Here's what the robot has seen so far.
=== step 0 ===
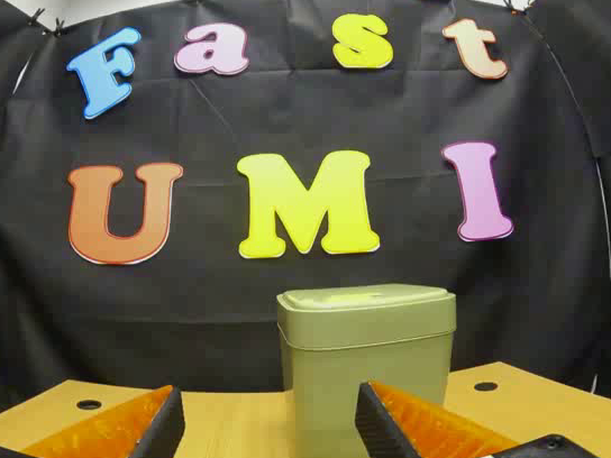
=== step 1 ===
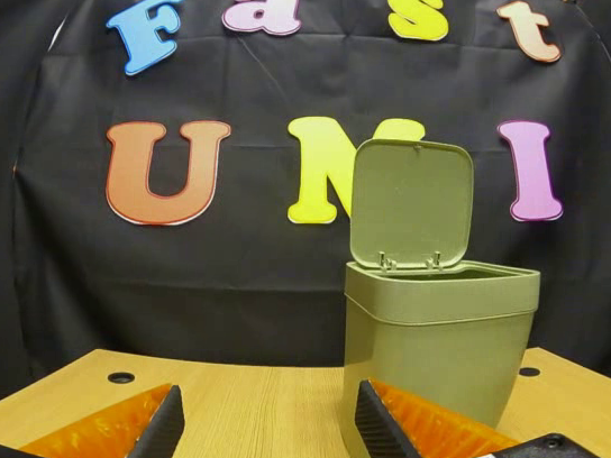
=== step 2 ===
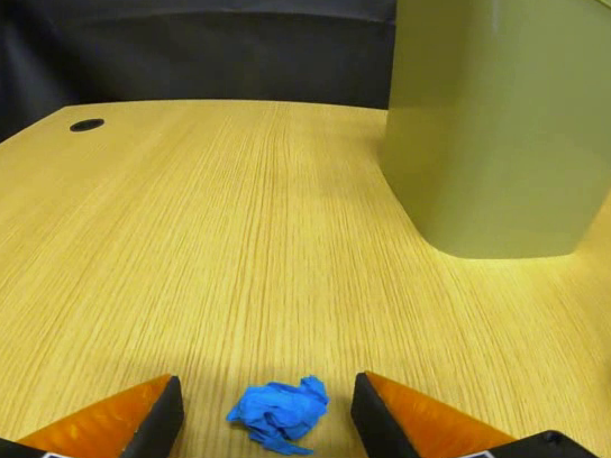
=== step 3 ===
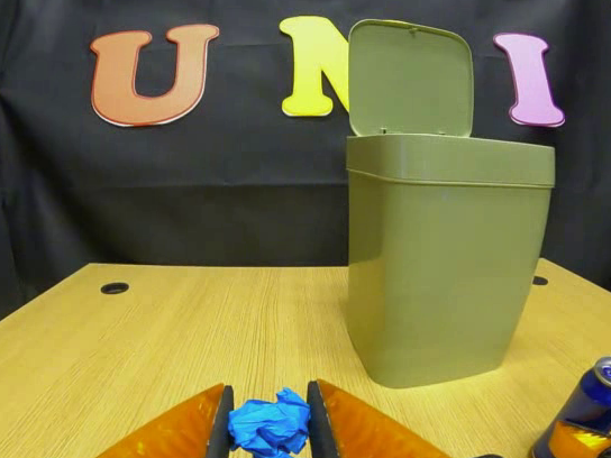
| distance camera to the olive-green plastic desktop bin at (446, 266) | 293 mm |
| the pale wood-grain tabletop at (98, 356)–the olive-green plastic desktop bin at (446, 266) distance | 390 mm |
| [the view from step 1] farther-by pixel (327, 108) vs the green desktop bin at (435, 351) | 524 mm |
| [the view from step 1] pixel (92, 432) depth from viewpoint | 86 mm |
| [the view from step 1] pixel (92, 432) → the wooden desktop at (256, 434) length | 384 mm |
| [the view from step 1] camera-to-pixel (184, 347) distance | 729 mm |
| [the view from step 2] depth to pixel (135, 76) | 558 mm |
